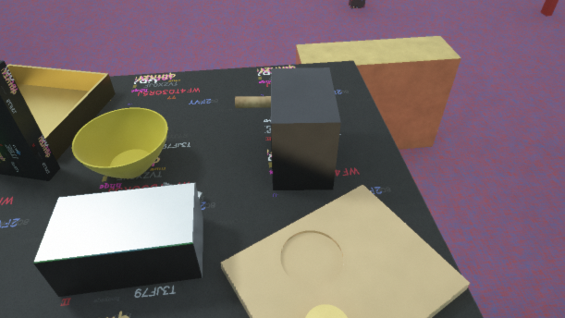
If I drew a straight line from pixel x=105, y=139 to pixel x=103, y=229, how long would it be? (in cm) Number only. 15
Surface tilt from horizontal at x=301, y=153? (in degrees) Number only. 90
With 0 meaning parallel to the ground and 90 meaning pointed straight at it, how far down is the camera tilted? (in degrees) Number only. 44
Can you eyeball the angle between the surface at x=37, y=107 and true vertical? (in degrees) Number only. 90
